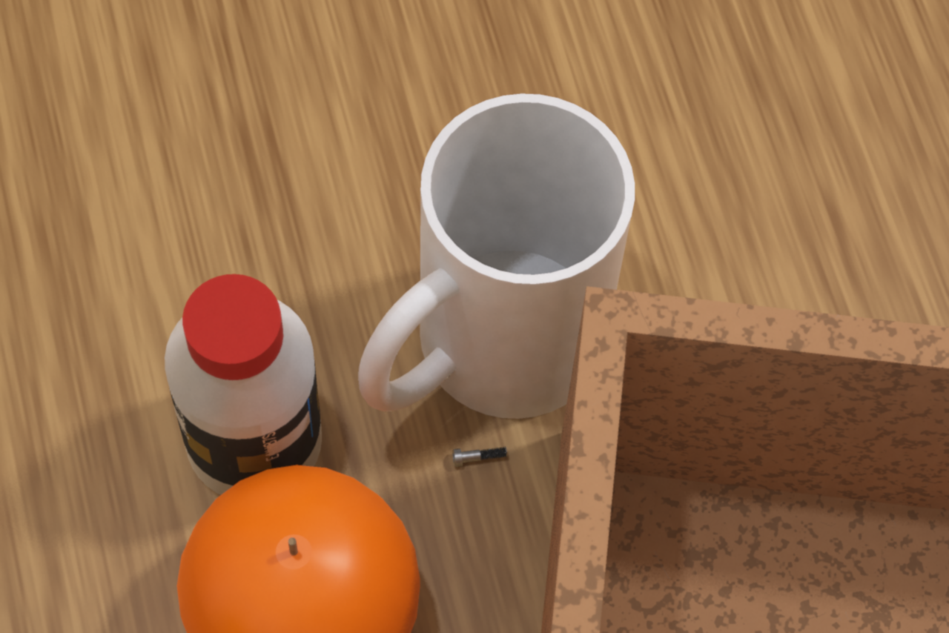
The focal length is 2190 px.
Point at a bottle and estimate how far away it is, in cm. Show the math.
Location: (242, 382)
Edges: (172, 397), (313, 360)
Size in the image = sqrt((313 - 172)**2 + (397 - 360)**2) = 146 px
Actual size ~ 4.6 cm
Distance from the camera = focal length * actual size / size in the image = 2190 * 4.6 / 146 = 69.0 cm
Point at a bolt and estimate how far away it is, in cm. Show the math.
Location: (477, 455)
Edges: (453, 457), (506, 455)
Size in the image = sqrt((506 - 453)**2 + (457 - 455)**2) = 53 px
Actual size ~ 1.9 cm
Distance from the camera = focal length * actual size / size in the image = 2190 * 1.9 / 53 = 78.5 cm
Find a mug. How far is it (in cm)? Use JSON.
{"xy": [513, 219], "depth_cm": 76.3}
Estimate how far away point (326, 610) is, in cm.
66.4
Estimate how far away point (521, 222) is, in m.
0.765
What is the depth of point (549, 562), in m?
0.720
